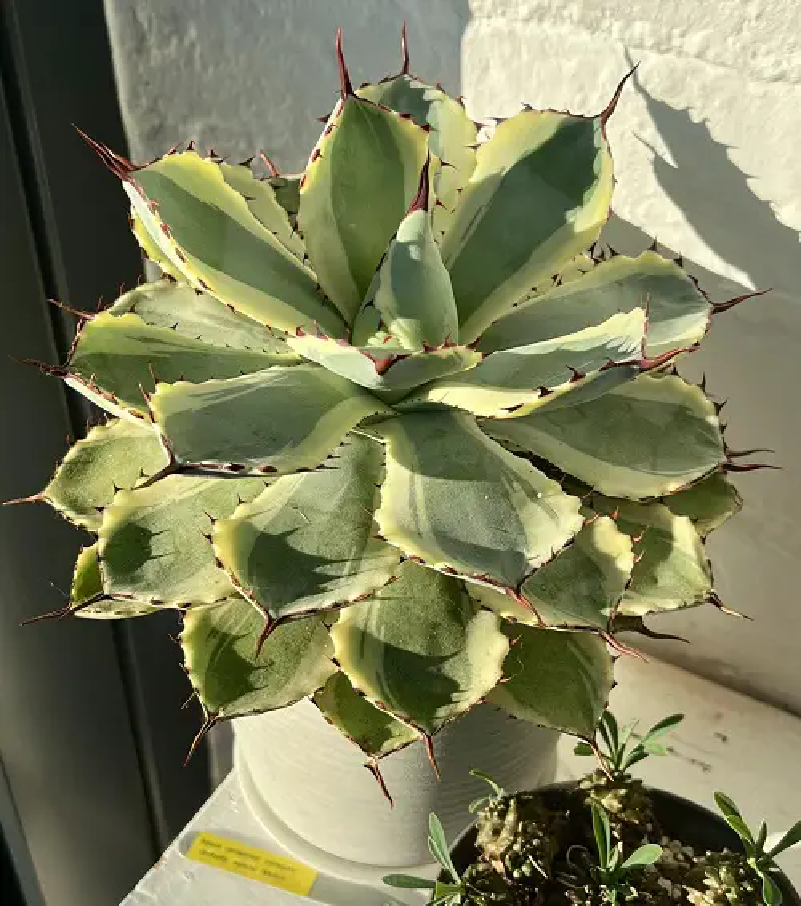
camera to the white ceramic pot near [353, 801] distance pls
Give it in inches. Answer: The white ceramic pot near [353, 801] sits about 22.4 in away.
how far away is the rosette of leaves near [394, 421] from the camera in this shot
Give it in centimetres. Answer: That's 51.3 cm.
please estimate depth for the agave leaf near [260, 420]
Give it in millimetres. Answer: Around 482 mm.
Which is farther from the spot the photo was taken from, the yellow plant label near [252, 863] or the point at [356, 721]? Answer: Looks like the yellow plant label near [252, 863].
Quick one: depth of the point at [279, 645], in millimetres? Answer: Close to 506 mm.
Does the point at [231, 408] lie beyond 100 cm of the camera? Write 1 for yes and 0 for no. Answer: 0
